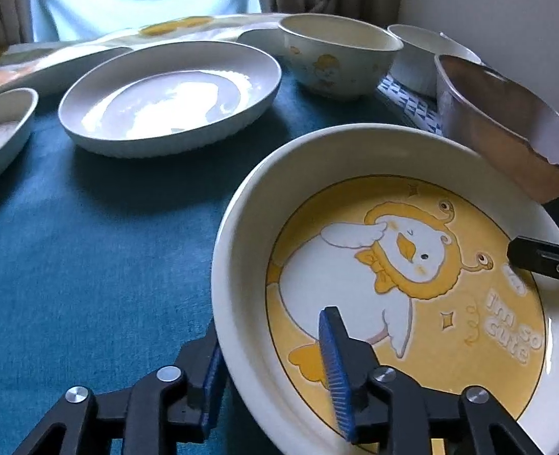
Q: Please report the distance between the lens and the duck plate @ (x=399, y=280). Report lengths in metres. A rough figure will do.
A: 0.14
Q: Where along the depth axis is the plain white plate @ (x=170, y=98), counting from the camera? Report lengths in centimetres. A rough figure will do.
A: 24
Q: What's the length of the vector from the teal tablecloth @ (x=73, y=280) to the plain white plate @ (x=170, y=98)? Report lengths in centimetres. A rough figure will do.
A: 17
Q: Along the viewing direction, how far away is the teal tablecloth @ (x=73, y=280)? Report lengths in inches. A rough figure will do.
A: 5
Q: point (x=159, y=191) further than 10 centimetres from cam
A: yes
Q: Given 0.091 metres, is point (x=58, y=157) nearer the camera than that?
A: no
